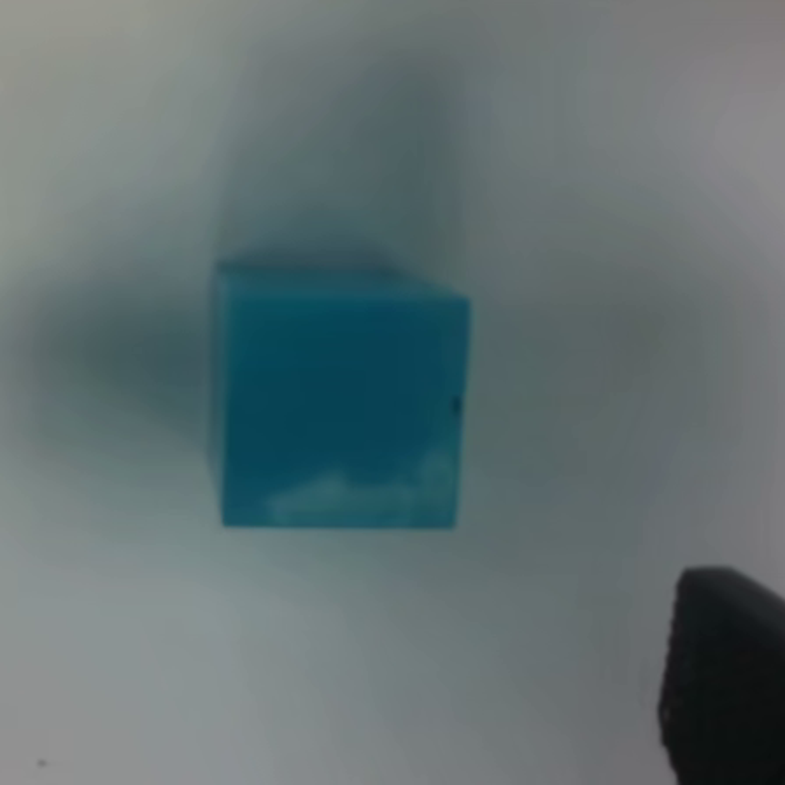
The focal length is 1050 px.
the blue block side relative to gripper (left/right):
right
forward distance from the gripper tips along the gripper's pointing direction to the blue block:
6 centimeters
